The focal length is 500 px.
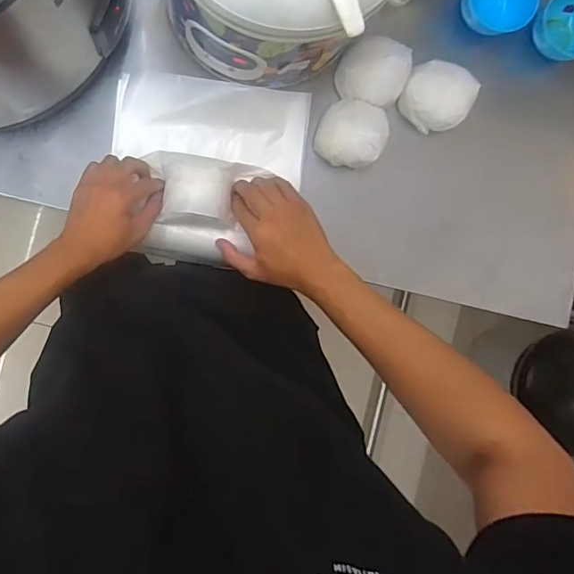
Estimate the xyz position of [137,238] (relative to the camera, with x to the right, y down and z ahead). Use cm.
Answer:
(-18.3, -6.1, 58.8)

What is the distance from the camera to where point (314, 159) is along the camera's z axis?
2.167 feet

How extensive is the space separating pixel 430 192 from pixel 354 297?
0.255 m

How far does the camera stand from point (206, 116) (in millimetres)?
623

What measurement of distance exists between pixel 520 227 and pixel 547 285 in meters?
0.086

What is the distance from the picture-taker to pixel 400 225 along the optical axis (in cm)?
71.4

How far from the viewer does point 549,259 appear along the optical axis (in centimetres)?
76.1

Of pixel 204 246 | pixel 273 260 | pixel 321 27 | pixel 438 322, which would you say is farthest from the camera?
pixel 438 322

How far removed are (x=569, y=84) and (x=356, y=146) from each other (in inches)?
12.60

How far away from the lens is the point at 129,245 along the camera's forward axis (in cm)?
57.7

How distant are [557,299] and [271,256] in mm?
422

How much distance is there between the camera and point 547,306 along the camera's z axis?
0.762 metres

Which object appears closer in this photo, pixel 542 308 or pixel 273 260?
pixel 273 260

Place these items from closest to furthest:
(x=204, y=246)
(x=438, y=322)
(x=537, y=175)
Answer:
(x=204, y=246)
(x=537, y=175)
(x=438, y=322)

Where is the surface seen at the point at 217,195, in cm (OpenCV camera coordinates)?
(-8.7, -11.5, 60.5)

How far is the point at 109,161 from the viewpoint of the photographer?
573 mm

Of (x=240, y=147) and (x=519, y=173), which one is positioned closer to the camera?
(x=240, y=147)

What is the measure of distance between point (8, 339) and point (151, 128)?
0.307 metres

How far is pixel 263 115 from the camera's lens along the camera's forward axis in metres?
0.642

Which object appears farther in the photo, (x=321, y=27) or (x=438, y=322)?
(x=438, y=322)

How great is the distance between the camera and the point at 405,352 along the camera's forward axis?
519mm

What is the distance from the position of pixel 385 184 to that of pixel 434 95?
0.409 ft

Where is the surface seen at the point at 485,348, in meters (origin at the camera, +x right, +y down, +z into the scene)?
(0.547, 0.157, 1.580)
